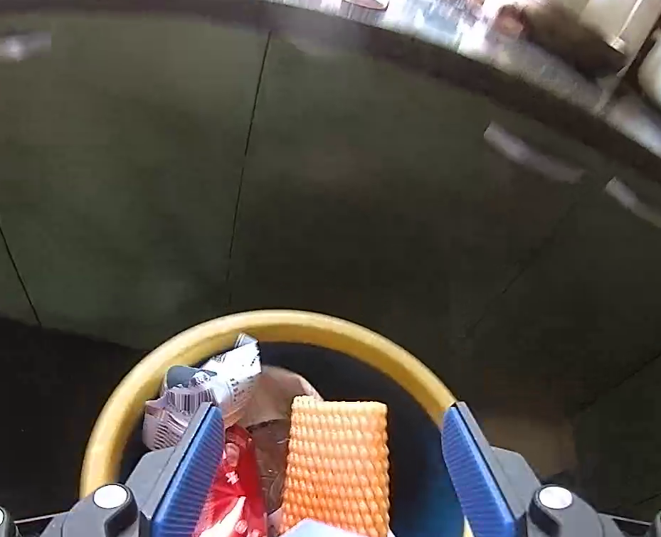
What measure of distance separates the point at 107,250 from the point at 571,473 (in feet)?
3.806

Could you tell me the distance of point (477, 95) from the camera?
406 mm

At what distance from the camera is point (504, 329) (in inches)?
28.05

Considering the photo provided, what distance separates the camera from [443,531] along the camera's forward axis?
23.3 cm

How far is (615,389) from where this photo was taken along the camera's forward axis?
849 millimetres

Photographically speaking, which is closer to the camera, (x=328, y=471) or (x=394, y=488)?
(x=328, y=471)

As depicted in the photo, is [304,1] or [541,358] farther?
[541,358]

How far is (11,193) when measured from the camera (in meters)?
0.529

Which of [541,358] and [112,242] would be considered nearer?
[112,242]

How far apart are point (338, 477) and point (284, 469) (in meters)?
0.055

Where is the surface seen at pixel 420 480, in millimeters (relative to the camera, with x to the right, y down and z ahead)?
(62, 145, 273)

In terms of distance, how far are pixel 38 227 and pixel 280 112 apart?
44.5cm

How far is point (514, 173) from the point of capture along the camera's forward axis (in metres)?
0.474

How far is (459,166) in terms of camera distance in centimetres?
47.5

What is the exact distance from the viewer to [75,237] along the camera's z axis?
1.970 ft

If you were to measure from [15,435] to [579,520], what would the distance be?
0.955m

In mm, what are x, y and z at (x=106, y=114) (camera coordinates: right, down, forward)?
(-259, -184, 442)
